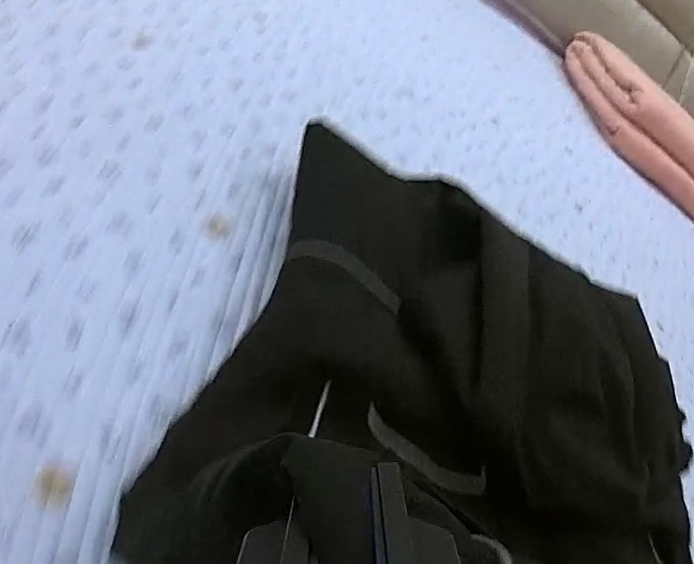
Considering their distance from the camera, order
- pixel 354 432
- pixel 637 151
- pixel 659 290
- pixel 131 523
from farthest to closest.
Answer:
pixel 637 151, pixel 659 290, pixel 354 432, pixel 131 523

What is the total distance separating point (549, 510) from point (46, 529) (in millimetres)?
298

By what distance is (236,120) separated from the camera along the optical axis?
0.47 meters

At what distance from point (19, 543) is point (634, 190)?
1.25 m

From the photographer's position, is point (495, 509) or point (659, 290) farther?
point (659, 290)

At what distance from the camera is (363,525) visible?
9.4cm

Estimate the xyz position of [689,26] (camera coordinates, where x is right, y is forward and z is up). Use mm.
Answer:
(1092, 1407, 853)

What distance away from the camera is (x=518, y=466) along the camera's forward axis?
1.031ft

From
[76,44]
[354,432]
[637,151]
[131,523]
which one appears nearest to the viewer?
[131,523]

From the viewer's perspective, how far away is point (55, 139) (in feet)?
1.16

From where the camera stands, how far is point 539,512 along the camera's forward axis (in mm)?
323

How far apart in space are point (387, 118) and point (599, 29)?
1240 millimetres

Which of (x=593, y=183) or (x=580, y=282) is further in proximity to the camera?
(x=593, y=183)

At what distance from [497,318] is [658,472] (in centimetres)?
23.0

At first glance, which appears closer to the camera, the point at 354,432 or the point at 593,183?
the point at 354,432

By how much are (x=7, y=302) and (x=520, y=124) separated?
2.747ft

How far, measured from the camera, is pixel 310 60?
61.5 cm

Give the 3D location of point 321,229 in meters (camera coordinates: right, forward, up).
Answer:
(-0.016, 0.362, 0.034)

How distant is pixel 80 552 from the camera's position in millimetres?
218

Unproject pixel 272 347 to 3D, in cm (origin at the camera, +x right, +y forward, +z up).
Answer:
(-3.9, 28.8, -3.4)

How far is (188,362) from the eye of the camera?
31.4cm

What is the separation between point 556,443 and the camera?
12.85 inches

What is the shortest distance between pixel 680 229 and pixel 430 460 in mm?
1176
